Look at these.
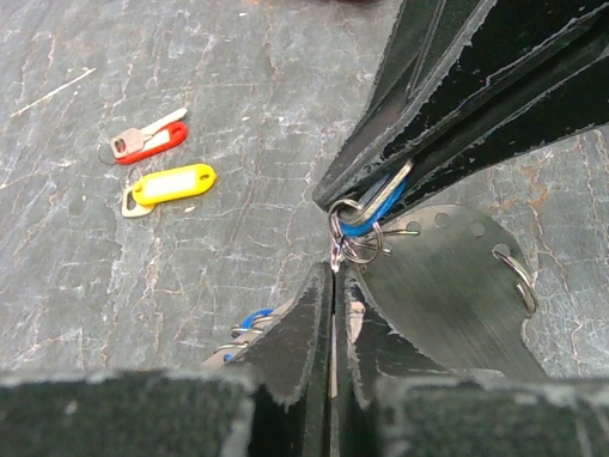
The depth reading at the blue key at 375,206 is 13 centimetres.
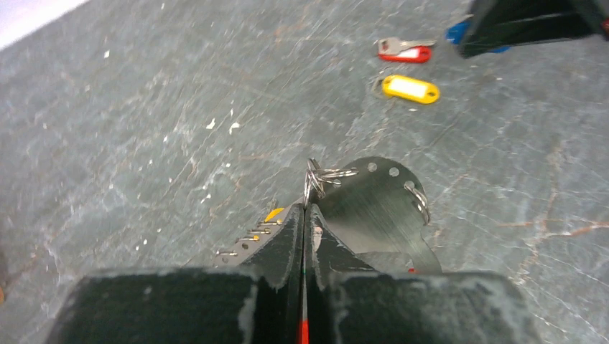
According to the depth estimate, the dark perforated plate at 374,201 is 16 centimetres from the camera.
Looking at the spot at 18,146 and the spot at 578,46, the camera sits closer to the spot at 578,46.
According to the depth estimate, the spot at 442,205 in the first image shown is 25 centimetres from the camera.
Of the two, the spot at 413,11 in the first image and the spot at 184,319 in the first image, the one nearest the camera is the spot at 413,11 in the first image.
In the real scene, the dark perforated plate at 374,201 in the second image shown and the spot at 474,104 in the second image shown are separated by 16 centimetres, point to point.
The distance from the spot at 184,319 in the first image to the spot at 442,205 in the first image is 14 centimetres.
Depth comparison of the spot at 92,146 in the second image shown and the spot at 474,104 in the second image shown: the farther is the spot at 92,146 in the second image shown.
